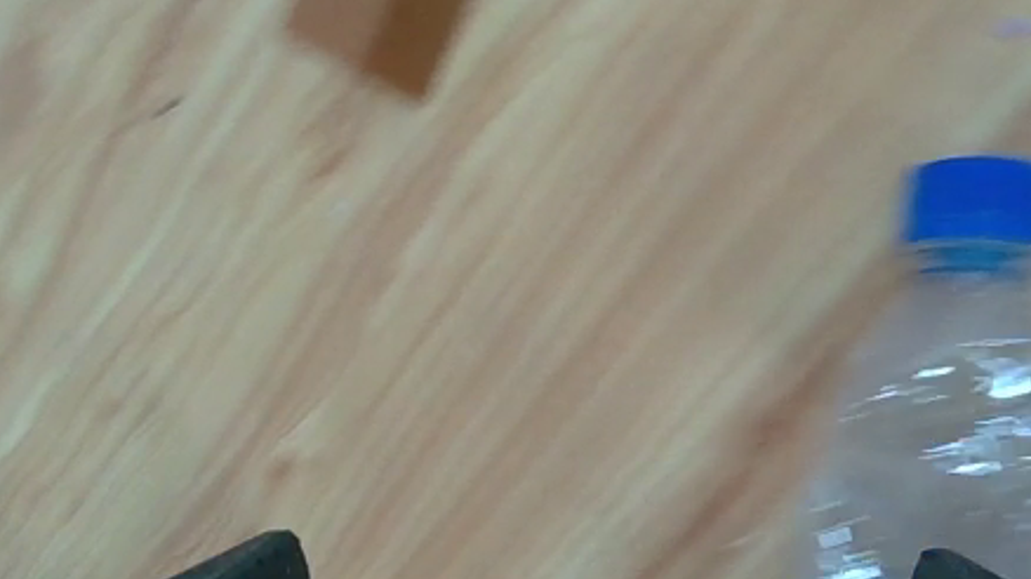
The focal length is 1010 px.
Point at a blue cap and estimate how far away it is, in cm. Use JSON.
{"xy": [975, 194], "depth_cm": 20.0}
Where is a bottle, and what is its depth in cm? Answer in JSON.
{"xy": [968, 460], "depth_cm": 19.6}
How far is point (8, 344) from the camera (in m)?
0.38
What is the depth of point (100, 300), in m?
0.35
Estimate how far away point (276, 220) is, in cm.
32.3
